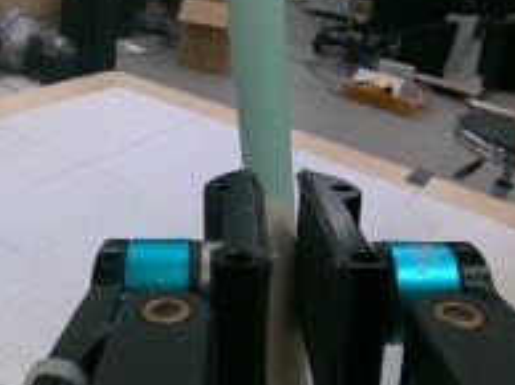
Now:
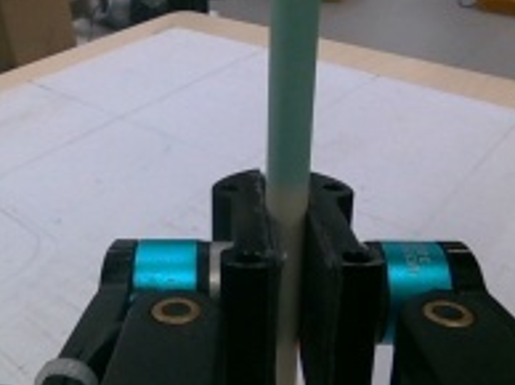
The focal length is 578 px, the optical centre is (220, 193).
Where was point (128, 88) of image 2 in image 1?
[87, 138]
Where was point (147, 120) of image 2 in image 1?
[111, 169]
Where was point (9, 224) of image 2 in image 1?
[3, 250]
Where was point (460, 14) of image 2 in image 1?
[332, 99]
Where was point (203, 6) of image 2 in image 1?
[111, 64]
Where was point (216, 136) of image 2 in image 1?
[175, 189]
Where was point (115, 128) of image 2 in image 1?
[83, 173]
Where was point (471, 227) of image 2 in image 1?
hidden
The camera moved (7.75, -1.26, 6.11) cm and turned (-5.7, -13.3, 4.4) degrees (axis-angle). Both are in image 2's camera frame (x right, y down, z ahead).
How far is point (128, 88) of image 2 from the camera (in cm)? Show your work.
Match in image 1: (87, 138)
Lens distortion: small
Without the rotation = (87, 138) rotated by (5.7, 13.3, -4.4) degrees = (217, 86)
Disparity in x = 217 - 128 = 89 px
Pixels from centre = 217 - 220 = -3 px
Depth = (focal length × move right - pixels from centre × move ahead) / disparity = (578 × 7.75 - (-3) × 6.11) / 89 = (4479.5 - (-18.33)) / 89 = 4497.83 / 89 = 50.5 cm
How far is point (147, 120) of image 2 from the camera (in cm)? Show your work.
Match in image 1: (111, 169)
Lens distortion: small
Without the rotation = (111, 169) rotated by (5.7, 13.3, -4.4) degrees = (242, 115)
Disparity in x = 242 - 147 = 95 px
Pixels from centre = 242 - 220 = 22 px
Depth = (focal length × move right - pixels from centre × move ahead) / disparity = (578 × 7.75 - 22 × 6.11) / 95 = (4479.5 - 134.42) / 95 = 4345.08 / 95 = 45.7 cm
